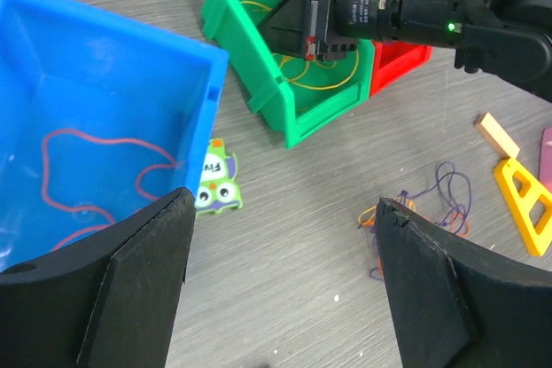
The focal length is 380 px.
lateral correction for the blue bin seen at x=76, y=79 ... Left
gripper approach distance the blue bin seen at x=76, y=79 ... 18 cm
